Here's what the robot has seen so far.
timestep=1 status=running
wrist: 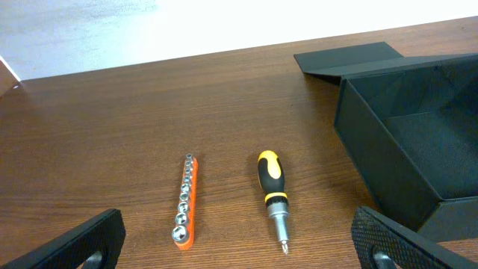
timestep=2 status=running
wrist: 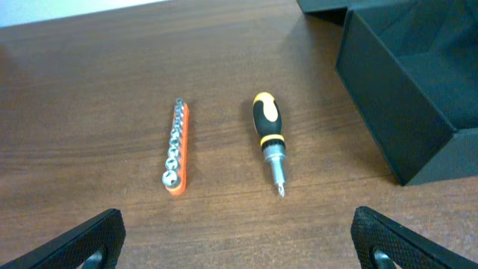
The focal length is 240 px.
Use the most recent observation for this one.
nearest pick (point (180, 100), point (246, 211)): point (246, 211)
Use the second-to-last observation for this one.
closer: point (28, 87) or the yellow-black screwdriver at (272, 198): the yellow-black screwdriver at (272, 198)
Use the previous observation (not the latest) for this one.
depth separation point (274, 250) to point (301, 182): 54 mm
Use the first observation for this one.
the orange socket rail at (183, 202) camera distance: 273 mm
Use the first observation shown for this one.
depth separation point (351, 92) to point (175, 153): 67 mm
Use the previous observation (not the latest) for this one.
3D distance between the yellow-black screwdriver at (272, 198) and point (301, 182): 55 mm
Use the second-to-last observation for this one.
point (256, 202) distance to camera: 285 mm
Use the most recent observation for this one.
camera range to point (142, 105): 333 mm
